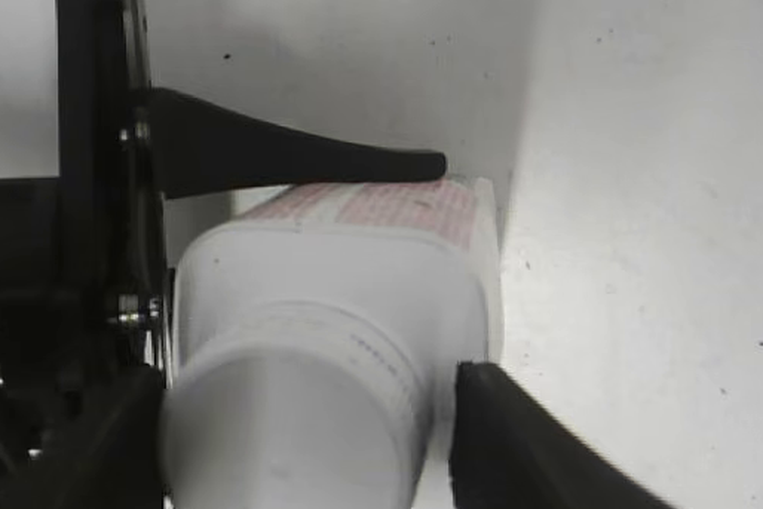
**Give me the side offset to the cap, measured from the fingertips. Answer in cm.**
0.3 cm to the left.

